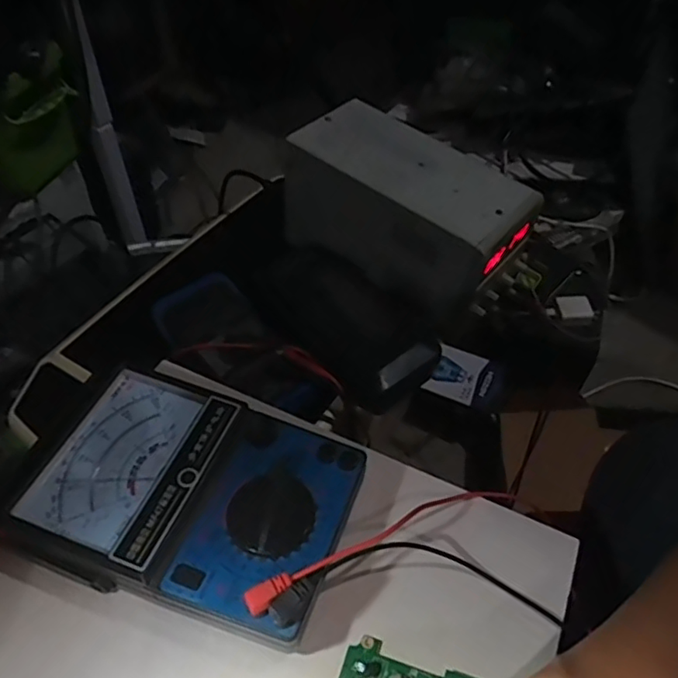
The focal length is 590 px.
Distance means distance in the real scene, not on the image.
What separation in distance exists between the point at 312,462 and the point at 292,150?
1.373ft

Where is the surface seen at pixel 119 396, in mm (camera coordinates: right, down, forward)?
(-132, 34, 357)

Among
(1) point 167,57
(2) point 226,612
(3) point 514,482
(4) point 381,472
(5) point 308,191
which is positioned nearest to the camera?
(2) point 226,612

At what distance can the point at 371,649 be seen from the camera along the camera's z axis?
0.991ft

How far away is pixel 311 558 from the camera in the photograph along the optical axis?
0.297 meters

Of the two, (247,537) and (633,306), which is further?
(633,306)

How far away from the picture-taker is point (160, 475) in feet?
1.048

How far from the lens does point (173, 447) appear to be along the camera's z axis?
0.336 meters

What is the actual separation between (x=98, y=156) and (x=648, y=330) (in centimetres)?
100.8

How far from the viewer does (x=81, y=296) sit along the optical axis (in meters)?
0.869

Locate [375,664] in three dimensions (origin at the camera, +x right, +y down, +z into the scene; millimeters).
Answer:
(19, 165, 297)

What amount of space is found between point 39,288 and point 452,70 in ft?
2.572

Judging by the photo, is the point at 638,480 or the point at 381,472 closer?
the point at 381,472

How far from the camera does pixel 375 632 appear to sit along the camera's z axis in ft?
1.014

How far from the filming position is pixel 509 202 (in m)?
0.597

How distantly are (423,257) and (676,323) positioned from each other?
0.682m

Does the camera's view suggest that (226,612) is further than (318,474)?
No

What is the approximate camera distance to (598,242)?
3.293 feet

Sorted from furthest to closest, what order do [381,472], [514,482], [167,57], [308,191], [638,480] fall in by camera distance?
[167,57], [514,482], [308,191], [638,480], [381,472]

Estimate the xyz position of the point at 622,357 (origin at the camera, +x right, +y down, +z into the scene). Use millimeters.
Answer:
(507, 33, 1036)

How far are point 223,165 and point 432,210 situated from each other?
0.896m

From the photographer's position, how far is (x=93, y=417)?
0.347 m

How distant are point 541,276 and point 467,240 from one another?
38.8 cm
